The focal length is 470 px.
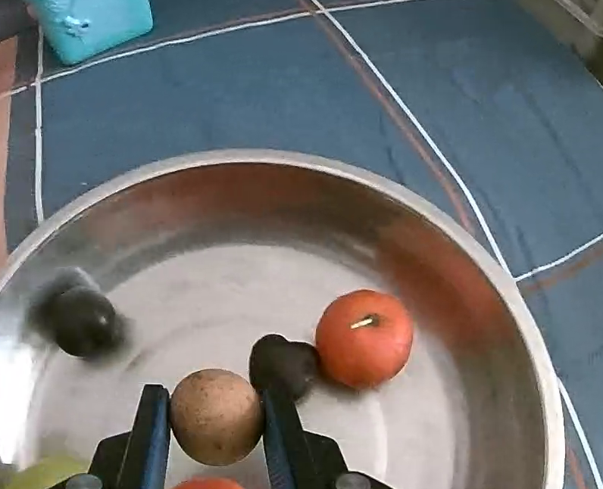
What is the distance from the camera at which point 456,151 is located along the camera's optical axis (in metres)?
0.241

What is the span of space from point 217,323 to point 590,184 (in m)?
0.230

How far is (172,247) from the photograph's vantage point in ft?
0.645

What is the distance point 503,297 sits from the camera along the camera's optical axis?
16.4 cm

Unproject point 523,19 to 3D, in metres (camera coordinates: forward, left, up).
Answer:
(0.326, -0.193, 0.187)

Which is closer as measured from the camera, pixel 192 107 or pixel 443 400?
pixel 443 400

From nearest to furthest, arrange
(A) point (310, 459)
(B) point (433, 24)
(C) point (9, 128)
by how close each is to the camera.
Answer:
1. (A) point (310, 459)
2. (C) point (9, 128)
3. (B) point (433, 24)

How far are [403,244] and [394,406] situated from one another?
0.065 meters

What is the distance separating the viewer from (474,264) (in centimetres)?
17.2

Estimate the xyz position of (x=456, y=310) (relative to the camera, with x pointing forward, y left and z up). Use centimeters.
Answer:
(18.0, -6.3, -2.5)

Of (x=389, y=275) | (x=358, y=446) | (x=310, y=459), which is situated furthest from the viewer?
(x=389, y=275)

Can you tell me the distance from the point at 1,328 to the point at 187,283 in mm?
82

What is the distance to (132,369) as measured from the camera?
17.6cm

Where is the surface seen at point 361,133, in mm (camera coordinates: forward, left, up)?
(242, -33, 59)

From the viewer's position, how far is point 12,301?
16.0 centimetres

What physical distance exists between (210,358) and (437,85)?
0.679 ft

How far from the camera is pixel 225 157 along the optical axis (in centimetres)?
19.0

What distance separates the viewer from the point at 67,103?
0.804ft

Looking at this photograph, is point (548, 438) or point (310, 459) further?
point (548, 438)

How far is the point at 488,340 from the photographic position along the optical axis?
170mm

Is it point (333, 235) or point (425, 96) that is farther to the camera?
point (425, 96)

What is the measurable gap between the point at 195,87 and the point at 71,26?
0.092m

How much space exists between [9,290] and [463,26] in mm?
335
